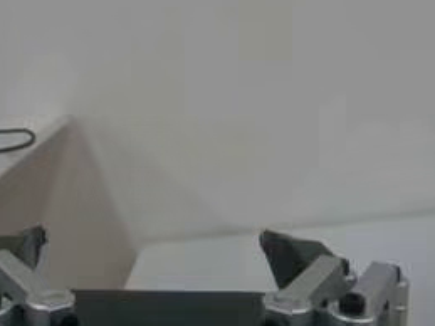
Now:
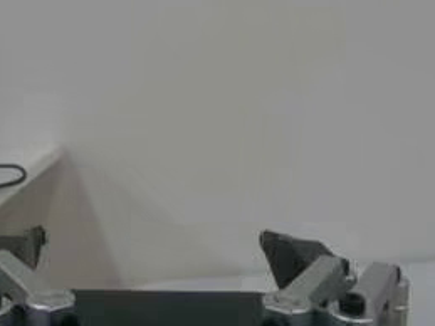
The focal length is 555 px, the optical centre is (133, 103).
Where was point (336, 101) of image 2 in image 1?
[341, 58]
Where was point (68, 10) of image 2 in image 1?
out of view
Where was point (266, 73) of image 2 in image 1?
[270, 32]
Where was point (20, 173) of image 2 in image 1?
[30, 137]
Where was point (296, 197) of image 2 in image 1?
[302, 155]
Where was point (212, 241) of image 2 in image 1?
[220, 200]
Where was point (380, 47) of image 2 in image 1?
[384, 3]
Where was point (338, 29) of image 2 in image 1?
out of view
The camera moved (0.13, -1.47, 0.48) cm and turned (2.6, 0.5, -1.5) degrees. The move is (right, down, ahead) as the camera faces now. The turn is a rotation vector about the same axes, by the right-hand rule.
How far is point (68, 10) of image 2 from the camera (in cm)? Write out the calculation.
In image 1: out of view, so can't triangulate
Depth by eye ≈ 73.1 cm
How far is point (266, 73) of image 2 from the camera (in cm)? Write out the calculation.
In image 1: (270, 32)
Lens distortion: small
With the camera's turn undone = (270, 32) rotated by (-2.6, -0.5, 1.5) degrees = (266, 61)
Shift in y = 61 − 73 = -12 px
Pixels from centre = 61 − 103 = -42 px
Depth = (focal length × move down − pixels from centre × move ahead) / shift = (555 × (-1.47) − (-42) × 0.48) / (-12) = (-815.85 − (-20.16)) / (-12) = -795.69 / (-12) = 66.3 cm
